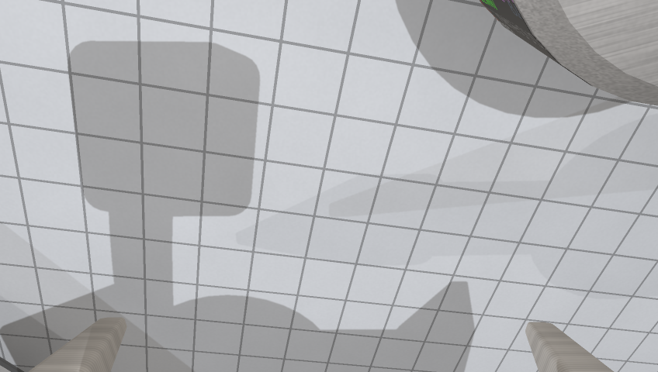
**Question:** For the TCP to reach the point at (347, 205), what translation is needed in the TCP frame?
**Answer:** Right 5 millimetres; up 13 millimetres; forward 30 millimetres

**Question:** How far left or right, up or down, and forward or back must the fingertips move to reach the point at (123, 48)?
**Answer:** Left 44 millimetres; up 56 millimetres; forward 27 millimetres

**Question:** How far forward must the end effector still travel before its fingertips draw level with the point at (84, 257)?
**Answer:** Around 27 millimetres

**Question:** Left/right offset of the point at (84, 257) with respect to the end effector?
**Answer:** Left 68 millimetres

